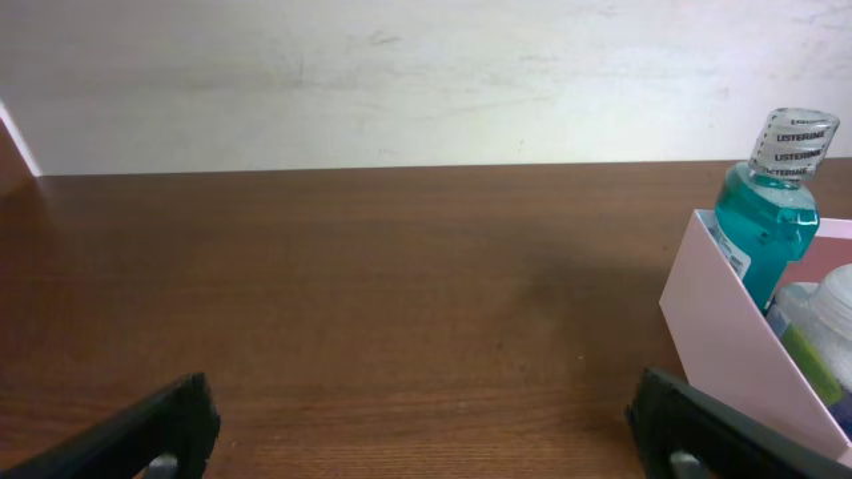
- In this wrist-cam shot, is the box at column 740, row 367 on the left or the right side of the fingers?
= right
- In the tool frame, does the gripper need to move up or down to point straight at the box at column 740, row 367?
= down
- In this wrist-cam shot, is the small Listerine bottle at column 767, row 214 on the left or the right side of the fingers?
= right
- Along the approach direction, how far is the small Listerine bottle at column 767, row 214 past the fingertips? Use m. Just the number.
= 0.161
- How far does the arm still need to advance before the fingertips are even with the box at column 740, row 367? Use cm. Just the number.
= 11.9
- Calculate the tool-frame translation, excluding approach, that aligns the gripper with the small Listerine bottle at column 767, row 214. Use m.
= 0.200 to the right, 0.025 down
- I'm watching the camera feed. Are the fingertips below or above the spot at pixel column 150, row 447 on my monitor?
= above
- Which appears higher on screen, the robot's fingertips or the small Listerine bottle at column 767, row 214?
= the small Listerine bottle at column 767, row 214
